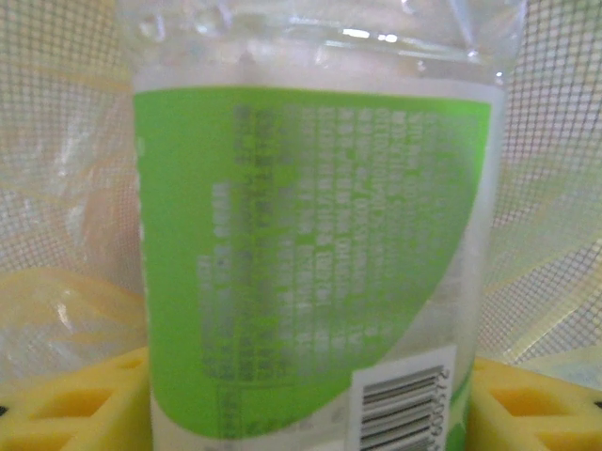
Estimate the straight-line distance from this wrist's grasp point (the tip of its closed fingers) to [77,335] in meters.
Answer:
0.153

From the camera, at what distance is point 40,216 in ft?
0.521

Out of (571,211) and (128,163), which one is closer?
(571,211)

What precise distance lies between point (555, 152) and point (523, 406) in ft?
0.372

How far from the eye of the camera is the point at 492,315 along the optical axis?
7.69 inches

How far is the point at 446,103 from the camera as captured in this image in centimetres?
5.0

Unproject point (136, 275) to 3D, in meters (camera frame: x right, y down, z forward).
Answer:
(-0.106, 0.033, 0.245)

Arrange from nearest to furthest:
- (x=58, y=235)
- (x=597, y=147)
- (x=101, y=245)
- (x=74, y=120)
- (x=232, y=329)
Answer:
1. (x=232, y=329)
2. (x=597, y=147)
3. (x=74, y=120)
4. (x=58, y=235)
5. (x=101, y=245)

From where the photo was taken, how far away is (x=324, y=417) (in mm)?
52

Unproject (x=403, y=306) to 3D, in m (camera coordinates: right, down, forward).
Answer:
(0.016, 0.012, 0.053)

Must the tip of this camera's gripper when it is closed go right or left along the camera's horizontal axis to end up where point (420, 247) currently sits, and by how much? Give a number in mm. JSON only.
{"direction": "right", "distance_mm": 17}

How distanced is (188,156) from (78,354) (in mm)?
189

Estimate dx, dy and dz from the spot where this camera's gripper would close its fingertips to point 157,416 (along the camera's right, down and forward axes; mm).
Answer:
(-23, -5, -34)

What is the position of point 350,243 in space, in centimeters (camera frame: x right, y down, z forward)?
(0.7, 0.2, 4.9)

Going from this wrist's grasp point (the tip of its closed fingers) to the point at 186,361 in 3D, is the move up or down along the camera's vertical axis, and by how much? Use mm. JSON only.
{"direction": "up", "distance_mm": 17}

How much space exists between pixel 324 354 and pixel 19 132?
0.474 feet

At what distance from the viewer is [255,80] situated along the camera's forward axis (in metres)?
0.043

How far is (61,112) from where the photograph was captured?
14.3cm

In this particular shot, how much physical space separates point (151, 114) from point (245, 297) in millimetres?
26

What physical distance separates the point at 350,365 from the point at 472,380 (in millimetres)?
31

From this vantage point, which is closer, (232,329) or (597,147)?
(232,329)

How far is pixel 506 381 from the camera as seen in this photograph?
70 mm

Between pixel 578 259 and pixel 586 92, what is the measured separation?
0.064 metres

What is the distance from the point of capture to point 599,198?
0.133 m

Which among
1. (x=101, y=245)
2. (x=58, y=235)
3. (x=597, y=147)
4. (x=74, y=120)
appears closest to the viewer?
(x=597, y=147)

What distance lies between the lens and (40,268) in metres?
0.164

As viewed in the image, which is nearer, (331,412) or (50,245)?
(331,412)
